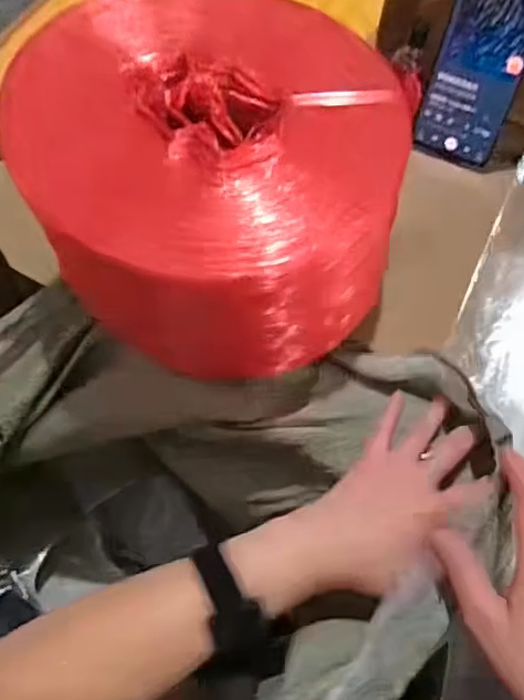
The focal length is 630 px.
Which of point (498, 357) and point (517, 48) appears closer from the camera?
point (498, 357)

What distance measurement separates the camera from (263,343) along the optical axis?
0.49m

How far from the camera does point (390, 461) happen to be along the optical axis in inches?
16.76

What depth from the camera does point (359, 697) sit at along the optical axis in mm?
331

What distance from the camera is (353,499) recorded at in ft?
1.33

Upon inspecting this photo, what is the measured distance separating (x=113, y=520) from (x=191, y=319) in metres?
0.37

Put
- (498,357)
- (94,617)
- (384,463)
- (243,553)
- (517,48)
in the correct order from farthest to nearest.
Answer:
(517,48) → (498,357) → (384,463) → (243,553) → (94,617)

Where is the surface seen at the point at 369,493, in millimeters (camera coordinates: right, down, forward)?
(72, 97, 405)

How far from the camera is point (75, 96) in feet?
1.47

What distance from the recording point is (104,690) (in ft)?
1.05

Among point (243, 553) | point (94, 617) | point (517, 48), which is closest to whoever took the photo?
point (94, 617)

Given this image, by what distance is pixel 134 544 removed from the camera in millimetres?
741

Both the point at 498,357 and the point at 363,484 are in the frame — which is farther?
the point at 498,357

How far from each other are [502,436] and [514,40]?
1.104ft

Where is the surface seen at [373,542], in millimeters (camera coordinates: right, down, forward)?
(71, 124, 384)

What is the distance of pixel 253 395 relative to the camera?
0.48 metres

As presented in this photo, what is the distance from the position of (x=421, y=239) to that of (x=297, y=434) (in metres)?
0.23

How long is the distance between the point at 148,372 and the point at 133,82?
200 mm

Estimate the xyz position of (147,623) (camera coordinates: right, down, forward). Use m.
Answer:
(-0.064, 0.154, 0.343)

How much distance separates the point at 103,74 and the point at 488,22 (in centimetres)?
30.6

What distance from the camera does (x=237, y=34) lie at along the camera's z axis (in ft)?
1.61

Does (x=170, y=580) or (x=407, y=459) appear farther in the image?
(x=407, y=459)

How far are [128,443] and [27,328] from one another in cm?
22.6
